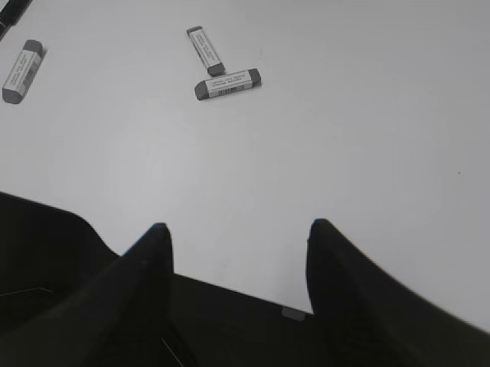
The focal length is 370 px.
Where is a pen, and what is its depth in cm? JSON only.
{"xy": [11, 13], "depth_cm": 38.0}
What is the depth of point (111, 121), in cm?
35.3
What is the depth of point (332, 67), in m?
0.387
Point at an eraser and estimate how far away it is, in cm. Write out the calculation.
Position in the image: (246, 79)
Endpoints: (195, 92), (259, 76)
Span in pixels = √((259 − 195)² + (92 − 76)²) = 66 px
Actual span ≈ 6.5 cm
Depth = focal length × actual span ÷ span in pixels = 370 × 6.5 ÷ 66 = 36.4 cm
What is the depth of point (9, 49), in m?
0.374
